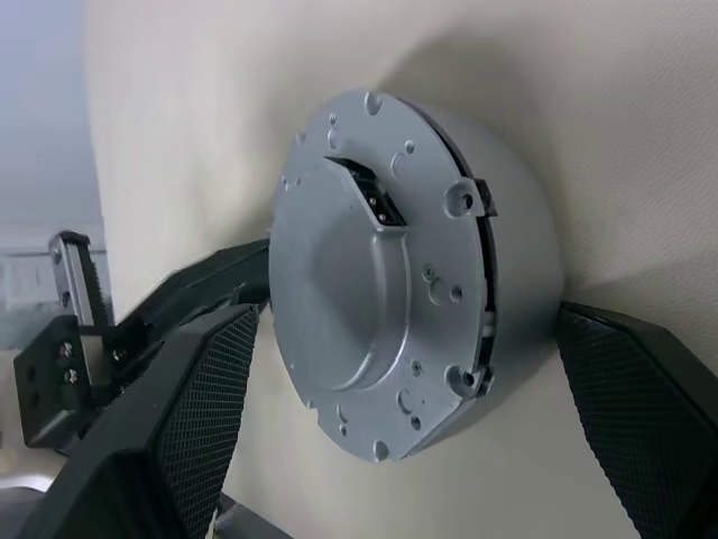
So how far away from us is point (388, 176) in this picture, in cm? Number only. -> 9.5
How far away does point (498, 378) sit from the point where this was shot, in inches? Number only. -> 3.3
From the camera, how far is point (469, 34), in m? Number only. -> 0.115
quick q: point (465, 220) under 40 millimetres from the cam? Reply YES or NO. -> NO
